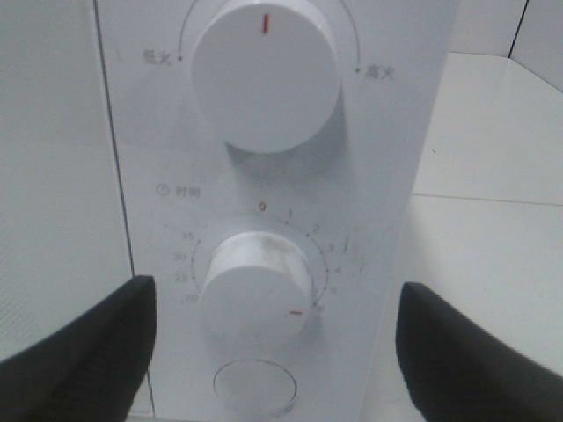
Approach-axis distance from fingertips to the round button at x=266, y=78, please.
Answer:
About 0.013 m.
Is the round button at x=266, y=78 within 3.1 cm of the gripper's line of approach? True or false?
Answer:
False.
